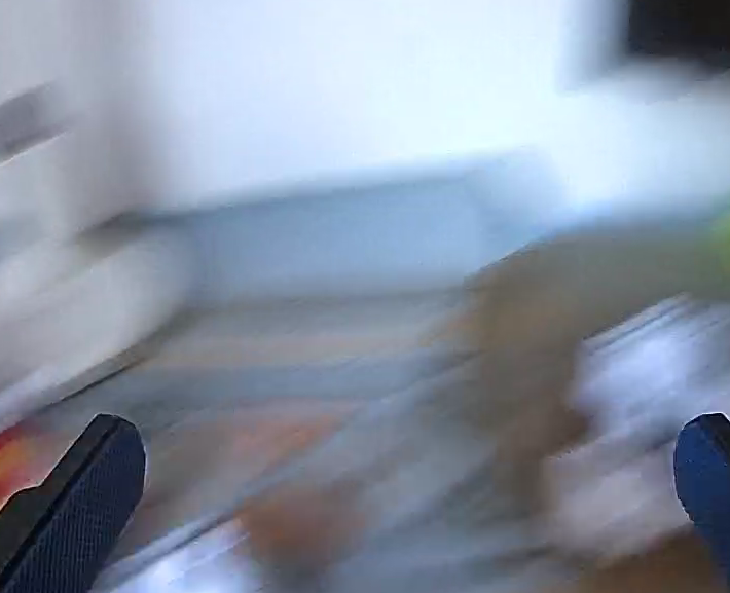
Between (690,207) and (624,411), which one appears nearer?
(624,411)

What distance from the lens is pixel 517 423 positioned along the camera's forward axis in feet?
0.98

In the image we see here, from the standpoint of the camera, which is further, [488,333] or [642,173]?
[642,173]

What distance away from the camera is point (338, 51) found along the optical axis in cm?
40.2

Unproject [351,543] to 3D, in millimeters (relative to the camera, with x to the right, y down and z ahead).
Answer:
(-8, 119, 290)

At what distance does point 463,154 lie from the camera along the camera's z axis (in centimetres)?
45.5

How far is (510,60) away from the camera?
408 mm

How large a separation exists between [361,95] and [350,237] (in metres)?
0.10

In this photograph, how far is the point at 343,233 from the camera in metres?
0.47

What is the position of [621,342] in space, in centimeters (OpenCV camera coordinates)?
(14.6, 2.9, 34.2)

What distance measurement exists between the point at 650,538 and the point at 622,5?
280 mm

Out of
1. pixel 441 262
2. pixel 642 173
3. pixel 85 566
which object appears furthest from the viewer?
pixel 642 173

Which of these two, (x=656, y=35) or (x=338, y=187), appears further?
(x=338, y=187)

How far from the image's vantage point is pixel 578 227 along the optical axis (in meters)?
0.43

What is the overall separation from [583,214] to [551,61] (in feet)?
0.38

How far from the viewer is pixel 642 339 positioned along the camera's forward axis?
343mm

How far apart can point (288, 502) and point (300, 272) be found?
7.10 inches

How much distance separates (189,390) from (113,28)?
0.805ft

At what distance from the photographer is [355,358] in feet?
1.26

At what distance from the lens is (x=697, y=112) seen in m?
0.43

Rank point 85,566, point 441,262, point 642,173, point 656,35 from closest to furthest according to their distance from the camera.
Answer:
point 85,566 → point 656,35 → point 441,262 → point 642,173

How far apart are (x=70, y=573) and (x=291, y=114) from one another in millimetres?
388

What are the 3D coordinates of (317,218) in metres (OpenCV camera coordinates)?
(-0.037, -0.059, 0.480)
